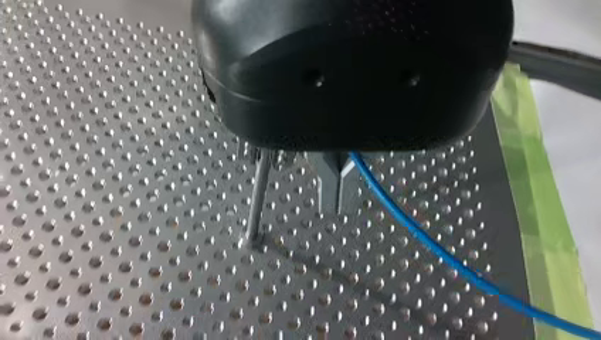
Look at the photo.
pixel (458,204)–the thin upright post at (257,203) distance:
7.6 inches
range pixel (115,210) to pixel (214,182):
3.0 inches
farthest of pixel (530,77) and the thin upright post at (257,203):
pixel (530,77)
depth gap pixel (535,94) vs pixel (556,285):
4.8 inches
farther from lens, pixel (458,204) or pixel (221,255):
pixel (458,204)
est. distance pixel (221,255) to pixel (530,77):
16.7 inches
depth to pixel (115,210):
12.6 inches
